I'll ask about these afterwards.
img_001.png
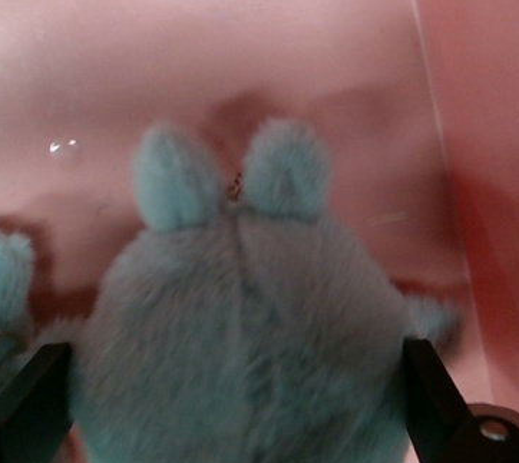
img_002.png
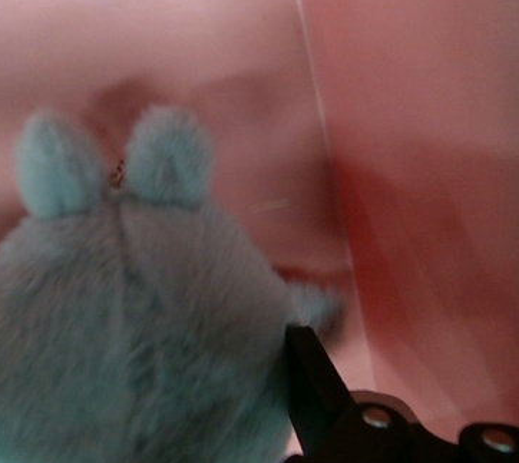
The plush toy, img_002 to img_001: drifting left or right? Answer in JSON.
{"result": "right"}
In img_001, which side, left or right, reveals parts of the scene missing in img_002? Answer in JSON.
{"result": "left"}
